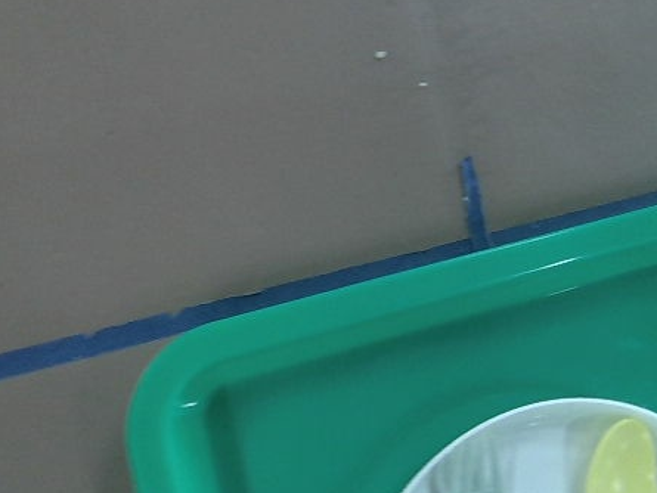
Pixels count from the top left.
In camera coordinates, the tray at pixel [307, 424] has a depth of 28.2 cm.
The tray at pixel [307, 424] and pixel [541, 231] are 13.6 cm apart.
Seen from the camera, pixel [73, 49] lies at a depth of 29.5 cm.
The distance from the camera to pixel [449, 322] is 29.6 cm.
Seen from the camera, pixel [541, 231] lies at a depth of 31.1 cm.
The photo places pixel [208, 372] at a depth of 26.6 cm.
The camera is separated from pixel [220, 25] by 30.4 cm.
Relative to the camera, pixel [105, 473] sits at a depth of 27.3 cm.
